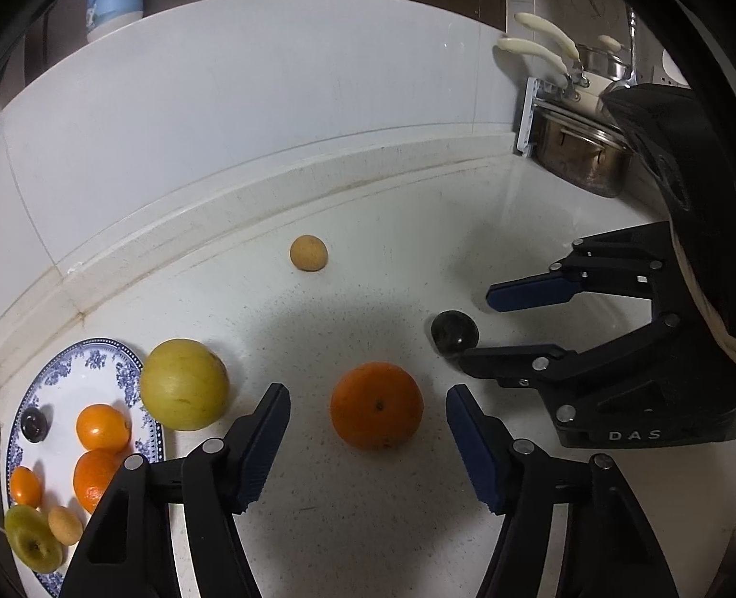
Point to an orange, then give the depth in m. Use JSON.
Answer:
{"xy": [377, 406], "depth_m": 0.112}

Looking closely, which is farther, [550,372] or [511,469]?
[550,372]

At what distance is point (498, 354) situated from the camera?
0.120 m

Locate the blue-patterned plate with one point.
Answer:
(103, 362)

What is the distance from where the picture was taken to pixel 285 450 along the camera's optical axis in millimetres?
127

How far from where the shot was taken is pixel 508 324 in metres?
0.182

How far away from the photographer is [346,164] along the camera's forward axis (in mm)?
305

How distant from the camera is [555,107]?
0.343 meters

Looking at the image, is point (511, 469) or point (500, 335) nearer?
point (511, 469)

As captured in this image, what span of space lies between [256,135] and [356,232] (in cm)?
14.1

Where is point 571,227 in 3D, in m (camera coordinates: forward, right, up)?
(0.282, 0.240, 0.088)

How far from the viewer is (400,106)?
1.010 ft

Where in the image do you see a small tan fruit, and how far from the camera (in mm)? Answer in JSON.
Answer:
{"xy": [308, 253], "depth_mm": 209}

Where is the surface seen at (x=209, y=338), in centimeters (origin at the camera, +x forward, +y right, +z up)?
(17.7, -10.7, -2.6)

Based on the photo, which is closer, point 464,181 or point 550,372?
point 550,372

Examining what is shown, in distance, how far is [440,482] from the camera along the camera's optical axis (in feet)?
0.377

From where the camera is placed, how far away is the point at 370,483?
116mm

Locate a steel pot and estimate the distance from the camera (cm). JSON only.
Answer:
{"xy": [582, 151], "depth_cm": 34.1}

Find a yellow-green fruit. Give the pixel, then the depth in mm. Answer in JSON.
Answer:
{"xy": [185, 390], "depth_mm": 111}

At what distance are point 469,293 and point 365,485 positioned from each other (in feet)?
0.476

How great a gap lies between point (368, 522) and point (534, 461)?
0.082m

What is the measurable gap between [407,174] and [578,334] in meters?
0.280
